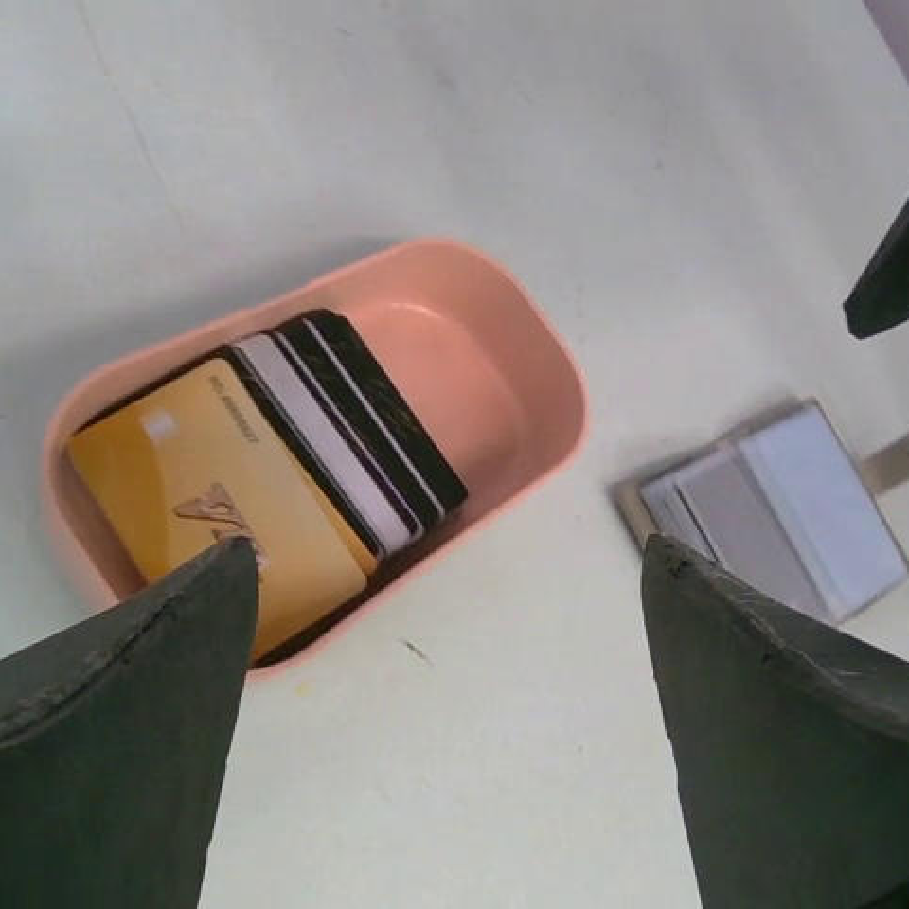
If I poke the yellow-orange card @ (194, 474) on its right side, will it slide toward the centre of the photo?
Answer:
no
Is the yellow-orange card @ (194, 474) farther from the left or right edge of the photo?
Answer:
right
